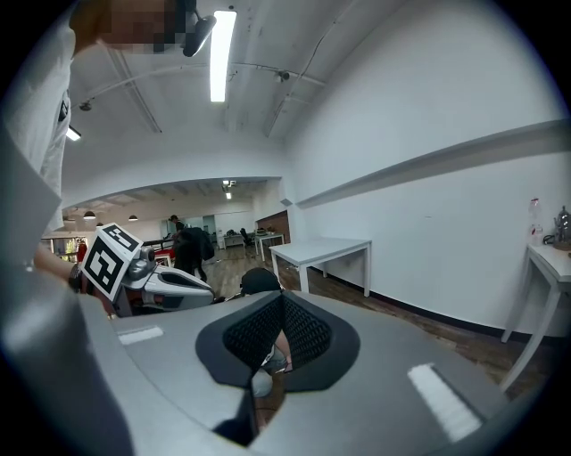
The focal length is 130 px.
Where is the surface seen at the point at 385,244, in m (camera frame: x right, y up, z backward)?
(1.138, -0.218, -1.298)

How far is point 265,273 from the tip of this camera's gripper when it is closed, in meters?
0.553

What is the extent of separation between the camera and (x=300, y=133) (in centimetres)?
229.2

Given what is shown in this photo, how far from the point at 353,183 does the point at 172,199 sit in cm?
646.4

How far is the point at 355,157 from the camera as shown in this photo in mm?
1351

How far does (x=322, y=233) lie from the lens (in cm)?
240.4

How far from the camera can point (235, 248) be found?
5945 mm

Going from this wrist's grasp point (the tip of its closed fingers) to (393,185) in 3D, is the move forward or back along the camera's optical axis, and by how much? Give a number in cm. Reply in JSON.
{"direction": "forward", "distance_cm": 102.1}

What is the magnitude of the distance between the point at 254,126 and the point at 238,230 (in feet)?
13.517

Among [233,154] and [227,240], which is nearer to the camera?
[233,154]

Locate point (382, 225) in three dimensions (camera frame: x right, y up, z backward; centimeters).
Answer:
(109.8, -0.7, -132.1)

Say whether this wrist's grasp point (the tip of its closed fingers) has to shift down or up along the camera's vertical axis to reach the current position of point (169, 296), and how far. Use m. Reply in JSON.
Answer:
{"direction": "down", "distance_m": 0.043}

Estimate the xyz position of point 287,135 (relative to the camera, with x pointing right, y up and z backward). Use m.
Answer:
(0.063, 2.074, -2.770)

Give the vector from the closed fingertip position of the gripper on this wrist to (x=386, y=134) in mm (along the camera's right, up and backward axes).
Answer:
(973, 912, -840)

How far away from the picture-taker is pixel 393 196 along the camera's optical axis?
1.148m

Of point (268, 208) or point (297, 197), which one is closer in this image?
point (297, 197)

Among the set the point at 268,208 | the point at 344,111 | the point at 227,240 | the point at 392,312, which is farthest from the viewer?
the point at 227,240

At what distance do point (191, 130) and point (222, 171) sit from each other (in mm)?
1281

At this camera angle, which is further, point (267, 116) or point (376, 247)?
point (267, 116)

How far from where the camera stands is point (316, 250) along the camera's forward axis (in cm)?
140.2

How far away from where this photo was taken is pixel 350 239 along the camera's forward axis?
5.785ft

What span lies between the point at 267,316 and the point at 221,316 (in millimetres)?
36

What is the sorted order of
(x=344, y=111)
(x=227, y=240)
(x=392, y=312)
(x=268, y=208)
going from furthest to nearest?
(x=227, y=240), (x=268, y=208), (x=344, y=111), (x=392, y=312)

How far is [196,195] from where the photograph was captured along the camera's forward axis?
5.022m

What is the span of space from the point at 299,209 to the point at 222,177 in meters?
1.783

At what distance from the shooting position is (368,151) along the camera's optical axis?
117.7 cm

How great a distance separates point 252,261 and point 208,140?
3589mm
